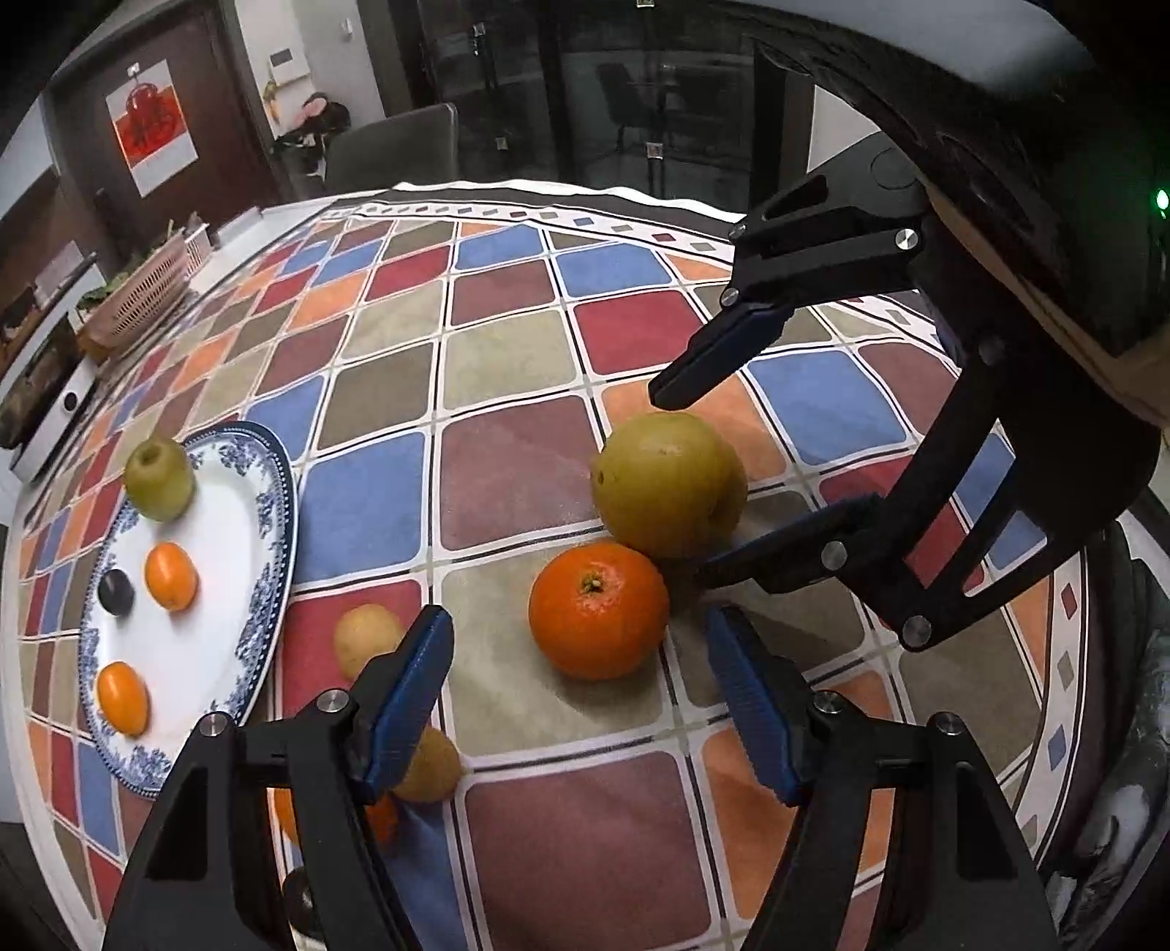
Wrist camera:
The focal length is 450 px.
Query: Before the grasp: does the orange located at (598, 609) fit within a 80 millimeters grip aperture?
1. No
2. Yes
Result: 2. Yes
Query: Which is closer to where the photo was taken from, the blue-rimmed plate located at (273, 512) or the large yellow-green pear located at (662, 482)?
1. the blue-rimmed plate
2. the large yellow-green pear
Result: 2. the large yellow-green pear
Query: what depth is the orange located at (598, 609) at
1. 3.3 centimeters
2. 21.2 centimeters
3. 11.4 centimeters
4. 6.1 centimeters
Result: 3. 11.4 centimeters
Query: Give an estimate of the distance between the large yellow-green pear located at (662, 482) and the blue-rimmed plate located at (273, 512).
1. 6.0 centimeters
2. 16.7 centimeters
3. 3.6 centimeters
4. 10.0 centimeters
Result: 2. 16.7 centimeters
